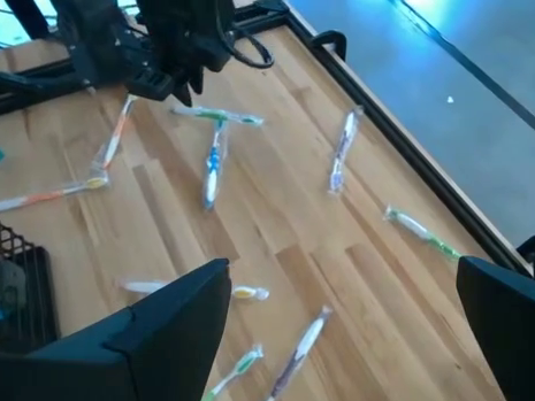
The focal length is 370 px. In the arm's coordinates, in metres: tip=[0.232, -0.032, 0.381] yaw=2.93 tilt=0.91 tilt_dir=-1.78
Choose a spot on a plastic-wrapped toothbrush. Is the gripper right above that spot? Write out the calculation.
Plastic-wrapped toothbrush: at (312, 333)
Spot straight below the gripper: (326, 392)
Offset right in the picture ≈ -0.018 m
Offset up in the picture ≈ 0.068 m
Picture right, in the arm's axes = (cos(yaw), sin(yaw)) = (cos(2.93), sin(2.93)) = (-0.978, 0.210)
Picture up, in the arm's axes = (-sin(yaw), cos(yaw)) = (-0.210, -0.978)
Move = offset right * picture right + offset up * picture up = -0.018 * (-0.978, 0.210) + 0.068 * (-0.210, -0.978) = (0.003, -0.070) m
Goal = tip + move = (0.232, -0.032) + (0.003, -0.070) = (0.235, -0.102) m
Distance to move = sqrt(0.003^2 + (-0.070)^2) = 0.070 m
Lined up (within 0.02 m)? 0.070 >= 0.02, so no
